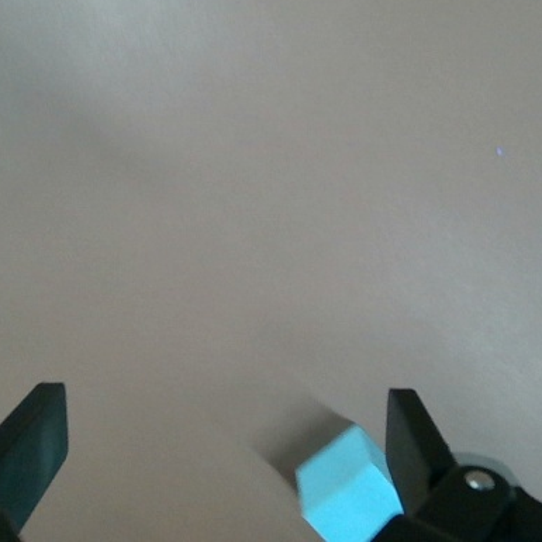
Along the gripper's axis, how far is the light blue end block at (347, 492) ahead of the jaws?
Around 6.9 in forward.
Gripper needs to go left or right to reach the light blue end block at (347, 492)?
Right, I think.
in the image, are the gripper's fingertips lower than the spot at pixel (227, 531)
No.
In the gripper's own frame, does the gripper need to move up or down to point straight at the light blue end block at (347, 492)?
Shift down.
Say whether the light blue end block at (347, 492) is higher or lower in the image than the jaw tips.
The light blue end block at (347, 492) is lower in the image.
